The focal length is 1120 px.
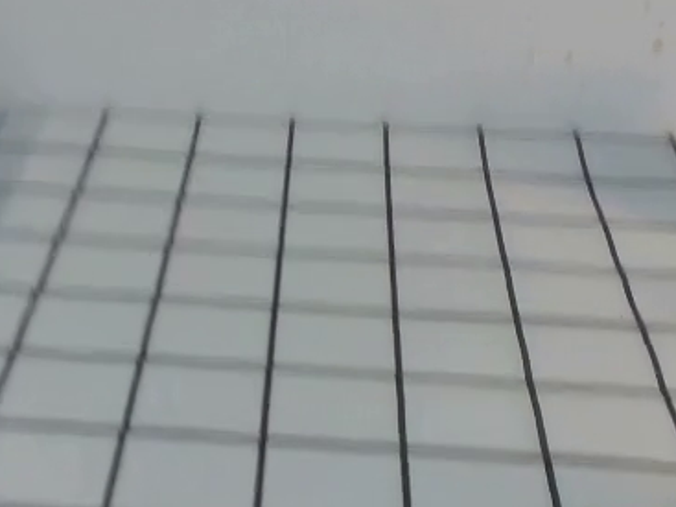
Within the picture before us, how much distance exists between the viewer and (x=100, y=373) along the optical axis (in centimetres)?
41.6

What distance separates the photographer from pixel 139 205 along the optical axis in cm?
51.9

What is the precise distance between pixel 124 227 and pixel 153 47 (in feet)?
0.376

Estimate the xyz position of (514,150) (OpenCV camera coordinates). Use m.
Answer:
(0.090, -0.052, 0.586)

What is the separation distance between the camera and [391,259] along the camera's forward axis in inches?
19.51

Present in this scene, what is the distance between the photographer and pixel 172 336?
439 mm

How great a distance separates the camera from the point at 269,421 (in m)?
0.401

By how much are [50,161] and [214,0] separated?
0.113m

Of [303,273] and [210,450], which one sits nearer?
[210,450]

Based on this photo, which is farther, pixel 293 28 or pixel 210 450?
pixel 293 28

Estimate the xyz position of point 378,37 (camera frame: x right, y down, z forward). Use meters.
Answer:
(0.020, -0.107, 0.570)

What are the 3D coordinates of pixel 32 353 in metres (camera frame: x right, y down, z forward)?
(-0.118, 0.038, 0.424)

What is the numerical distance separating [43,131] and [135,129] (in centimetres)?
4.7

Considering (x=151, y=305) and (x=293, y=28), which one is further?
(x=293, y=28)

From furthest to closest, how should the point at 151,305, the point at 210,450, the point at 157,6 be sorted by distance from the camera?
the point at 157,6, the point at 151,305, the point at 210,450

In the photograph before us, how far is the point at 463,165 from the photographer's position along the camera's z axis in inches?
22.44

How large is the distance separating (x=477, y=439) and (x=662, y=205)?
20.1 centimetres

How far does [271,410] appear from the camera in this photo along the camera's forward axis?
405 mm

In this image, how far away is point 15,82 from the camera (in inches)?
22.79

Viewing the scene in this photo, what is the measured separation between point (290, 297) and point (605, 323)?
12.9cm

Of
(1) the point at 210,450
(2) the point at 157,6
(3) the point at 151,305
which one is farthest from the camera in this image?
(2) the point at 157,6

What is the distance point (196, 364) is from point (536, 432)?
12.9 cm

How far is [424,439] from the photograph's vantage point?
39.8 cm
